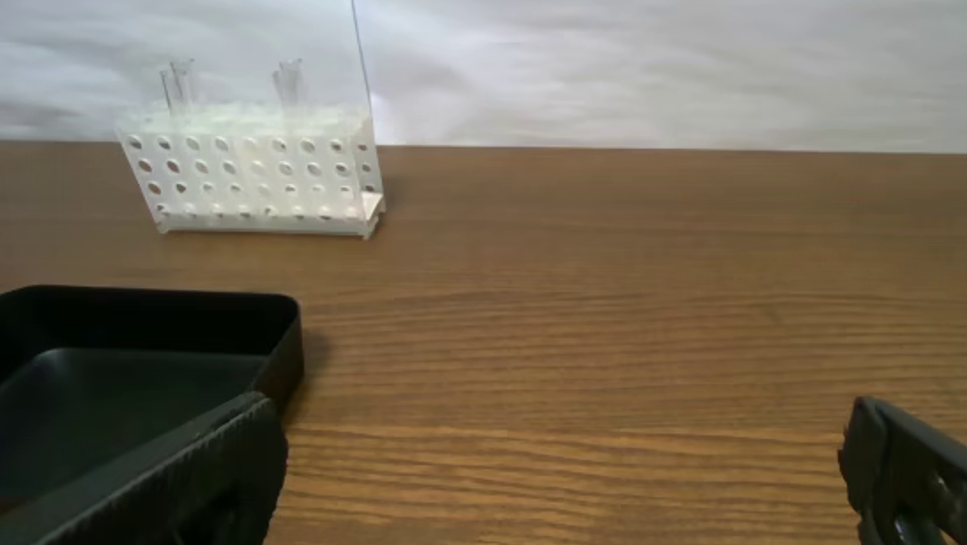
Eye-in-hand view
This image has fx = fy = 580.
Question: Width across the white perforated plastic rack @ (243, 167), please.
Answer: About 10.0 cm across.

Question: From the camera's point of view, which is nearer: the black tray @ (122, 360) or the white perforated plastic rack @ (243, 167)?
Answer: Looks like the black tray.

